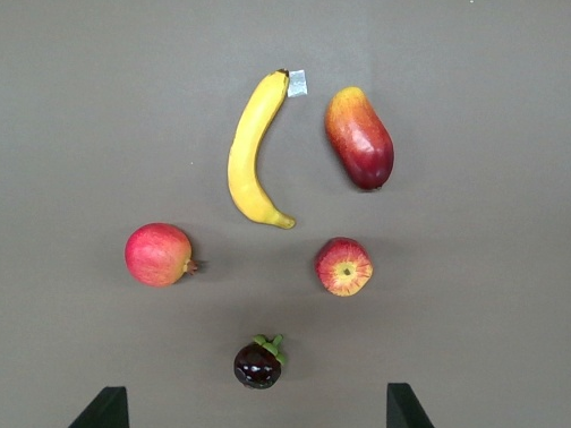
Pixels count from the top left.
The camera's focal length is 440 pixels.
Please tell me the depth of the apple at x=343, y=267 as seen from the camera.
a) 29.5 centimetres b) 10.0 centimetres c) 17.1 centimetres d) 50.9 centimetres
d
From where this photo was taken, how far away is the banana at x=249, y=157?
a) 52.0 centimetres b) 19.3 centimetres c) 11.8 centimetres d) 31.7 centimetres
a
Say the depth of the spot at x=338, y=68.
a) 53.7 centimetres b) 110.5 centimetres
a
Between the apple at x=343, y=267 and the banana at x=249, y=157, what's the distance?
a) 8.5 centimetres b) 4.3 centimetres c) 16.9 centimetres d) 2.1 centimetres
c
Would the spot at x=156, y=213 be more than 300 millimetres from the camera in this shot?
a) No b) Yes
b
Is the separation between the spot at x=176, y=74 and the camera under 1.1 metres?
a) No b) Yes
b
